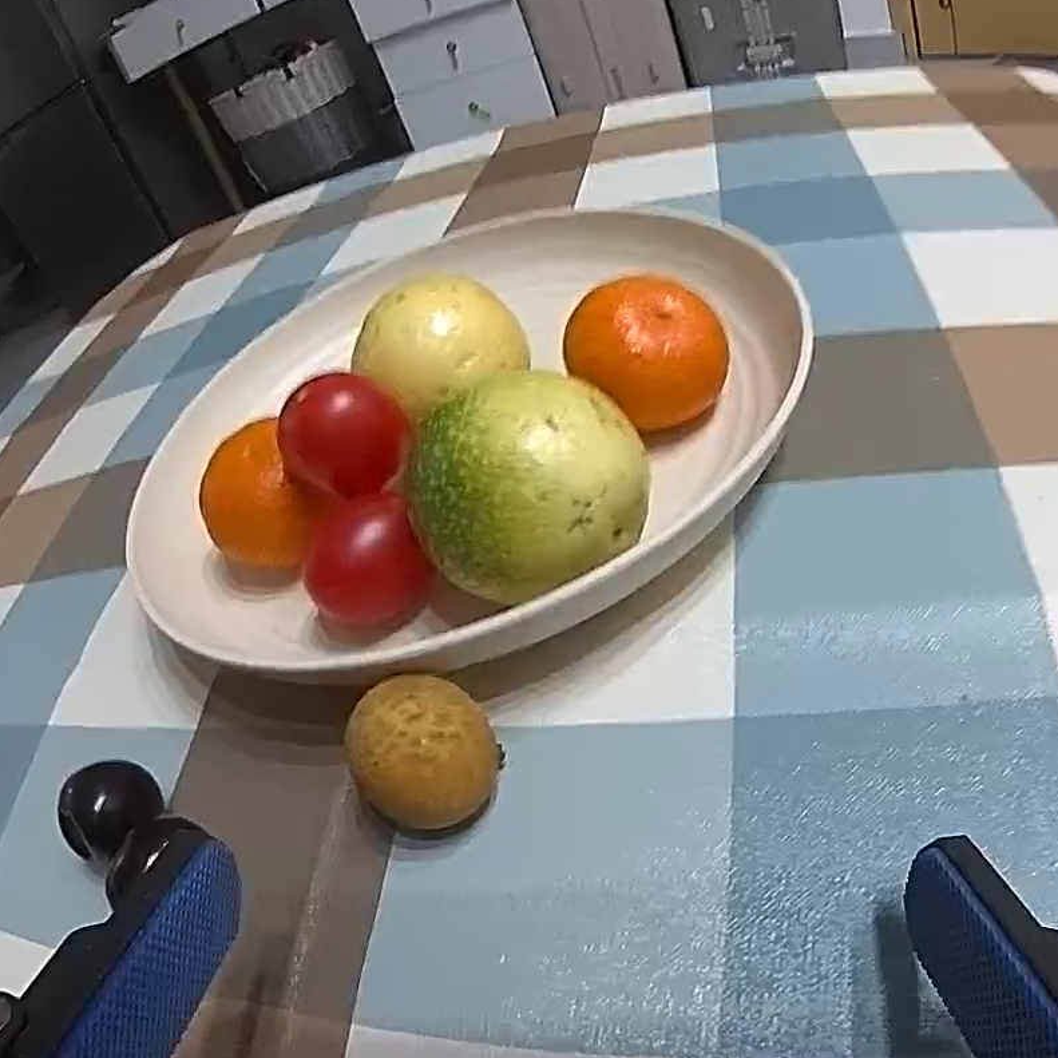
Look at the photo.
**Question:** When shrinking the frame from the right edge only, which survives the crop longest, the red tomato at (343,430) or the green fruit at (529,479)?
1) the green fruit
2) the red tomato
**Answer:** 2)

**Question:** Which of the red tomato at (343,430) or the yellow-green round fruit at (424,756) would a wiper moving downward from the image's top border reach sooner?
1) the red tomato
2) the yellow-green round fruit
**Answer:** 1)

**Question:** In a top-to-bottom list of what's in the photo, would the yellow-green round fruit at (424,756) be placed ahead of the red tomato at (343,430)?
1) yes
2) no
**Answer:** 2)

